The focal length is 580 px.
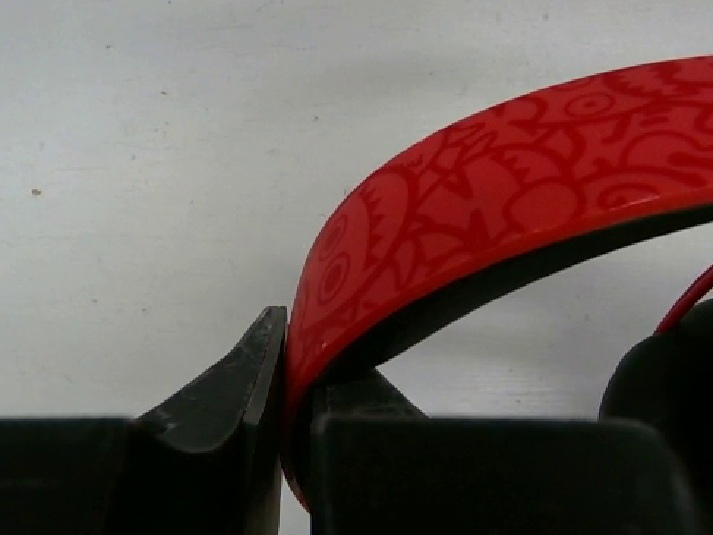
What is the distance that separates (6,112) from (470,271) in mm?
379

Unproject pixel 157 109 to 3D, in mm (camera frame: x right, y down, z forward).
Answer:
(-120, -95, 338)

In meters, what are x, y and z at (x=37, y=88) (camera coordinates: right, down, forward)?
(-0.202, -0.113, 0.350)

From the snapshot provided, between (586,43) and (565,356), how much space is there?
0.539ft

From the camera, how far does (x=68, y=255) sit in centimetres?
35.3

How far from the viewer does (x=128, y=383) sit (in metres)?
0.352

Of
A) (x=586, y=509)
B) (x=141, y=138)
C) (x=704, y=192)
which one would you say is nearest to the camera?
(x=586, y=509)

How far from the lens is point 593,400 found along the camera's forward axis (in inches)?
12.21

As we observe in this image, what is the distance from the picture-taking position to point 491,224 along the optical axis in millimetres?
78

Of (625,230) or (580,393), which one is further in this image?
(580,393)

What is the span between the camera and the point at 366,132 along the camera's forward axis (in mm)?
321

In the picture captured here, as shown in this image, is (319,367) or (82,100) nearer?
(319,367)

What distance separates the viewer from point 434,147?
0.309ft

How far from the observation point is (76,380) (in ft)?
1.171

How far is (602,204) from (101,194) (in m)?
0.336

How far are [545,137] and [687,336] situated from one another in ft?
0.370

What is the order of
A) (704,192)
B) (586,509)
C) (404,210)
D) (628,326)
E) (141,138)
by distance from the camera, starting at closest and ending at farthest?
(586,509), (704,192), (404,210), (628,326), (141,138)

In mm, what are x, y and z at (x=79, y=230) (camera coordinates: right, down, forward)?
(-174, -23, 351)

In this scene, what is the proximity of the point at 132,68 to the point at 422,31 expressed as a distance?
17.4 cm

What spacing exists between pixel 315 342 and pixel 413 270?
2.1cm

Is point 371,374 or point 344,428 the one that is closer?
point 344,428

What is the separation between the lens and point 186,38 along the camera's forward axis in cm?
33.3

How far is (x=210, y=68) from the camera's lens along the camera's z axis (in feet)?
1.089
